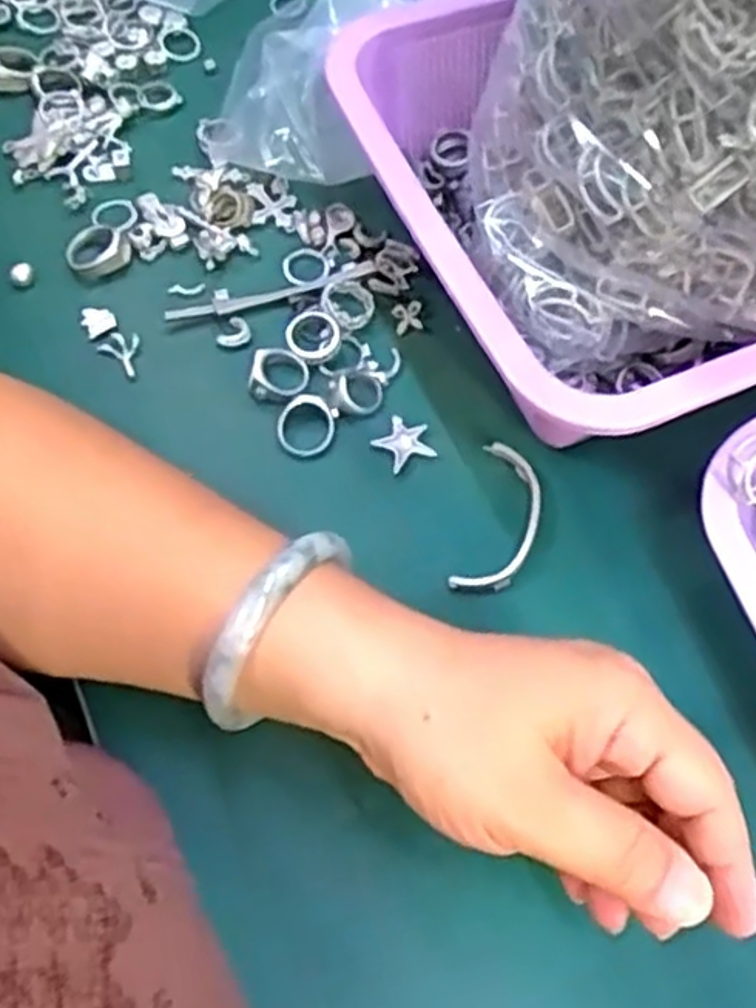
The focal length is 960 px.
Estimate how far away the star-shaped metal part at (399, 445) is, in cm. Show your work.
Edges: (375, 449), (427, 425)
Real size ≈ 2.4 cm
Size in pixels = √((427 - 375)² + (449 - 425)²) = 57 px
Distance from the camera = focal length × real size / size in pixels = 960 × 2.4 / 57 = 40.4 cm
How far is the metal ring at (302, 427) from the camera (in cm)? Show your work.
Edges: (306, 393), (306, 459)
Real size ≈ 2.7 cm
Size in pixels = 459 - 393 = 66 px
Distance from the camera = focal length × real size / size in pixels = 960 × 2.7 / 66 = 39.3 cm
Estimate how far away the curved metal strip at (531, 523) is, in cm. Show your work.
Edges: (515, 449), (477, 593)
Real size ≈ 6.0 cm
Size in pixels = √((515 - 477)² + (593 - 449)²) = 149 px
Distance from the camera = focal length × real size / size in pixels = 960 × 6.0 / 149 = 38.7 cm
